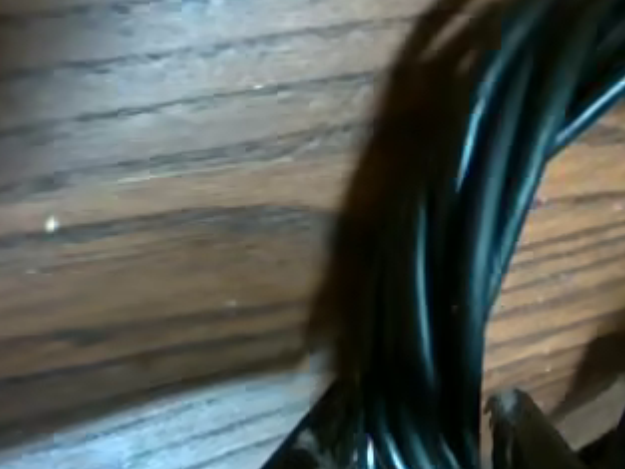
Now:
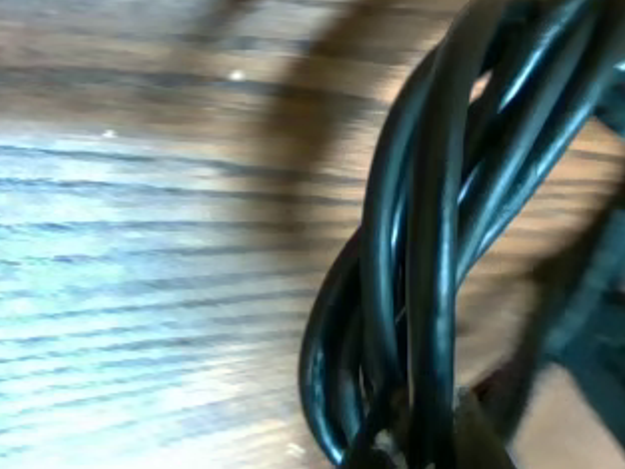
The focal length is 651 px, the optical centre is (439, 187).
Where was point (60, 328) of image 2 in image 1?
out of view
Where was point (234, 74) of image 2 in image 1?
[50, 224]
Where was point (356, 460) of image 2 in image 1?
on the gripper
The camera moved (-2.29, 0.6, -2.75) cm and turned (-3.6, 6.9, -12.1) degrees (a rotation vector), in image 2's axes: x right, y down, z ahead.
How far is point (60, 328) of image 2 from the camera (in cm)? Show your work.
Match in image 1: out of view, so can't triangulate
Depth ≈ 10.1 cm
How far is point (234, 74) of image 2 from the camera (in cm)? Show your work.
Match in image 1: (50, 224)
Lens distortion: small
Corrected for the turn = (50, 224) rotated by (3.6, -6.9, 12.1) degrees = (-60, 86)
Parallax in x = -60 − 234 = -294 px
Pixels from centre = -60 − 439 = -499 px
Depth = (focal length × move right − pixels from centre × move ahead) / parallax = (651 × (-2.29) − (-499) × (-2.75)) / (-294) = (-1490.79 − 1372.25) / (-294) = -2863.04 / (-294) = 9.7 cm
